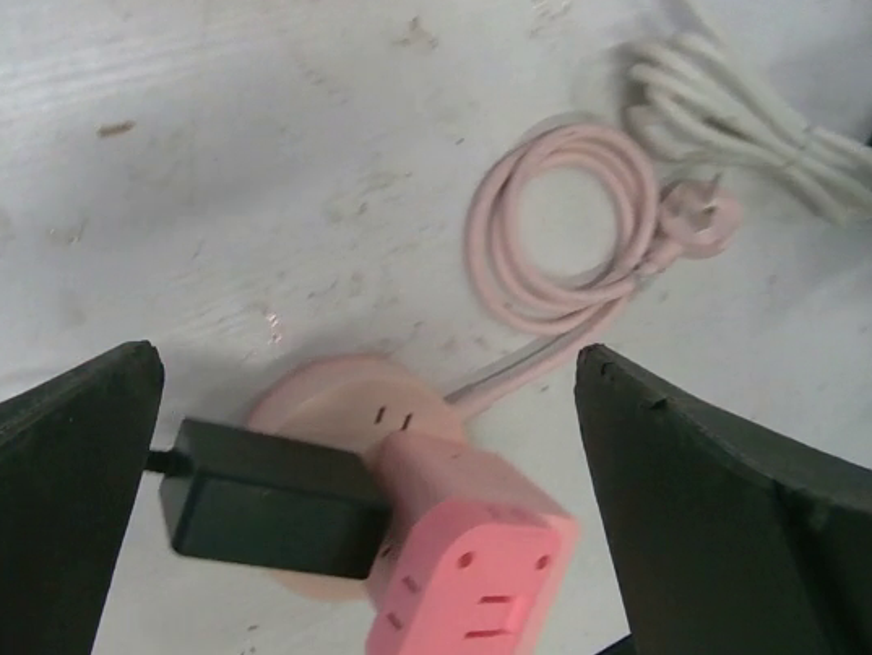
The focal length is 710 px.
<question>If the photo were rotated 90 degrees clockwise, would the pink plug at (471, 561) appear above or below the black plug at (275, 504)? Answer in JSON.</question>
<answer>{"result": "below"}</answer>
<question>If this photo were flipped left-to-right, on which side would the black plug at (275, 504) appear, right or left? Answer in JSON.</question>
<answer>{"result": "right"}</answer>
